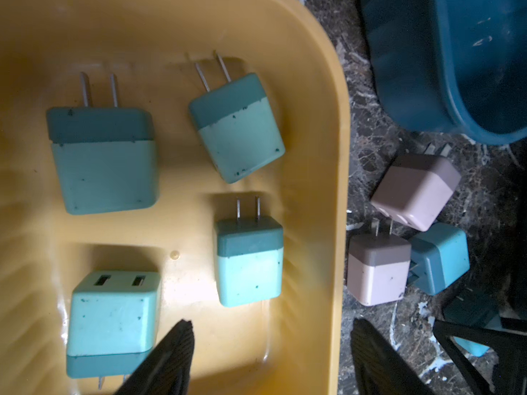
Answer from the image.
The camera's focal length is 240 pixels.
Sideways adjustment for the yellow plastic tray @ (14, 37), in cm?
10.9 cm left
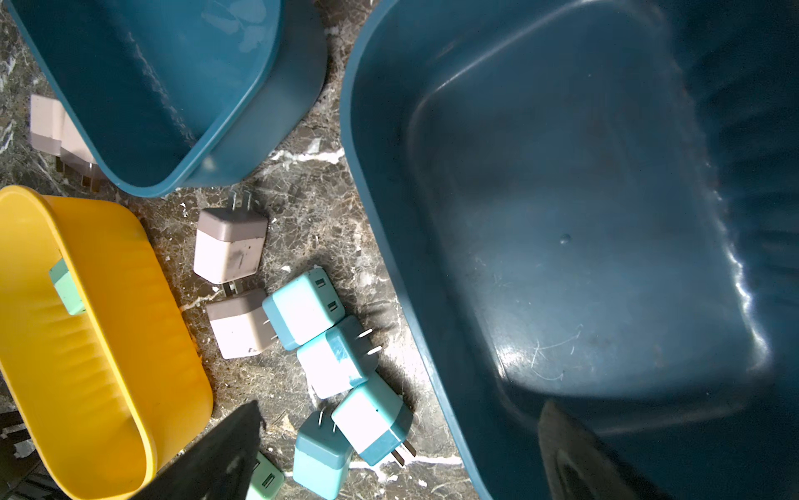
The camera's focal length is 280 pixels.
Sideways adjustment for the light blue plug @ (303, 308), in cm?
6.5 cm left
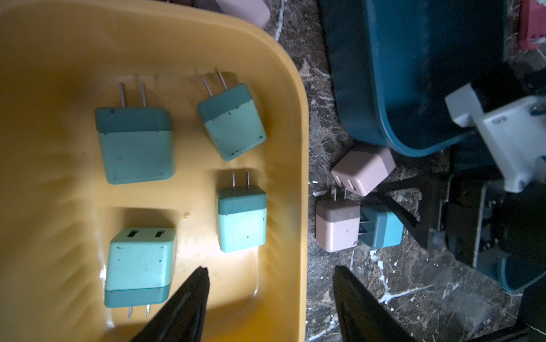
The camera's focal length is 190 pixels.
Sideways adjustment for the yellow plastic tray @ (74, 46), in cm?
11.0 cm left
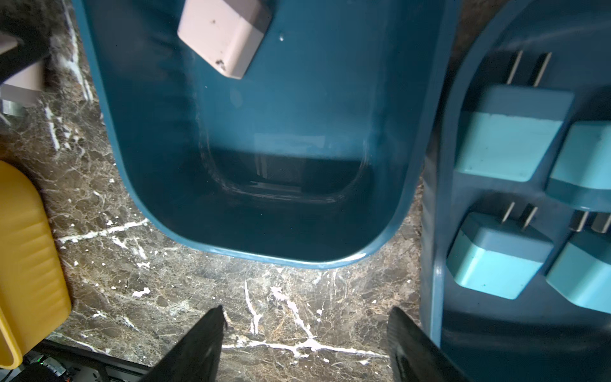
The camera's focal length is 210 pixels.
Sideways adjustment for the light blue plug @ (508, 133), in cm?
11.0 cm right
